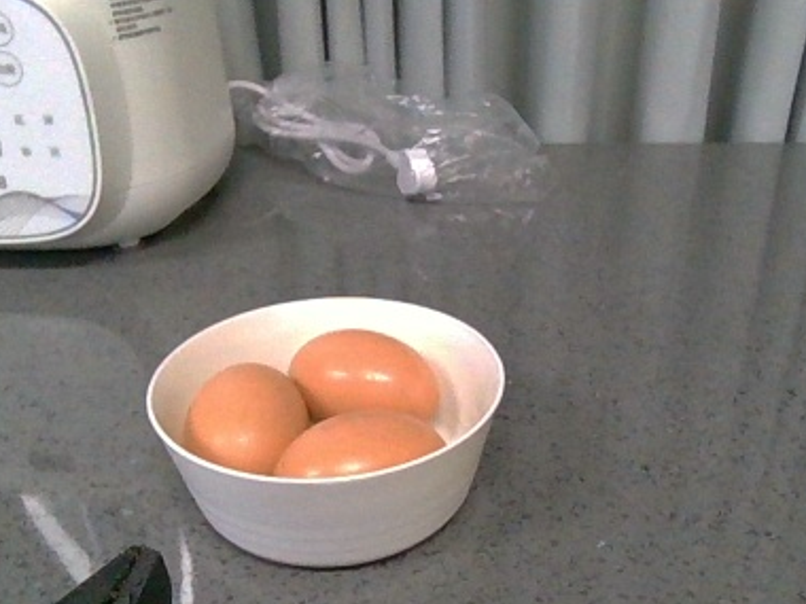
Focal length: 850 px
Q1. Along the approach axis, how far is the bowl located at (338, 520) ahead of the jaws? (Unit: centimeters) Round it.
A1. 12 centimetres

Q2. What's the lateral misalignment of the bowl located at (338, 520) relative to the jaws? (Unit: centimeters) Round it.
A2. Left by 4 centimetres

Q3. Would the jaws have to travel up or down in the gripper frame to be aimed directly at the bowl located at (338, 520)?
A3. Down

